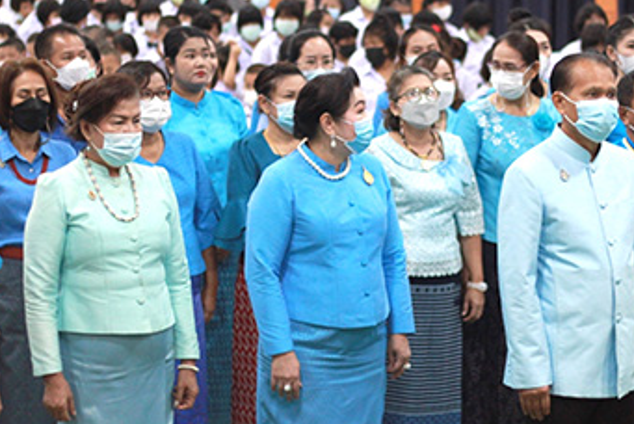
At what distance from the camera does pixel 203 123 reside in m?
9.33

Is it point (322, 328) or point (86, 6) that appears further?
point (86, 6)

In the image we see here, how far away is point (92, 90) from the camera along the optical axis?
669cm

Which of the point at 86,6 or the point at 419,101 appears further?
the point at 86,6

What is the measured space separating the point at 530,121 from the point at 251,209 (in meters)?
2.08

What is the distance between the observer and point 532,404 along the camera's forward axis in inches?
251

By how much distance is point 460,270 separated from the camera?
27.0 ft

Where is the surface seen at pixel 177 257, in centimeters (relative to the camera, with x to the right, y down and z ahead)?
(-37, 12, 691)

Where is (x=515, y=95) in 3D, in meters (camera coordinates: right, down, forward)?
(0.67, -0.39, 8.68)

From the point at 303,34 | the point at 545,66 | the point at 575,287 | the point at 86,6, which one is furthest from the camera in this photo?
the point at 86,6

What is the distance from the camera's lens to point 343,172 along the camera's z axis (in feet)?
23.0

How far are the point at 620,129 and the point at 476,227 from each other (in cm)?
56

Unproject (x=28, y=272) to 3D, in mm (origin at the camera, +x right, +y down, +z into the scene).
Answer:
(-722, 151, 6547)

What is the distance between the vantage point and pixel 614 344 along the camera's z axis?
6436mm

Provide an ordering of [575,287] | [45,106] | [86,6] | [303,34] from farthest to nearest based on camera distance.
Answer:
[86,6] > [303,34] > [45,106] > [575,287]

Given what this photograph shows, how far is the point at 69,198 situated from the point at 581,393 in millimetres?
1372

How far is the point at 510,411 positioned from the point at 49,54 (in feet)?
6.55

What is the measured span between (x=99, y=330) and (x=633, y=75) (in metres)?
2.10

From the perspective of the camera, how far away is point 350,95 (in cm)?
701

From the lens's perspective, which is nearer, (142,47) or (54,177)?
(54,177)

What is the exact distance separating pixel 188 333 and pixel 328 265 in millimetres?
431

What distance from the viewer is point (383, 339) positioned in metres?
7.15

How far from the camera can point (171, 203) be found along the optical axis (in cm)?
690
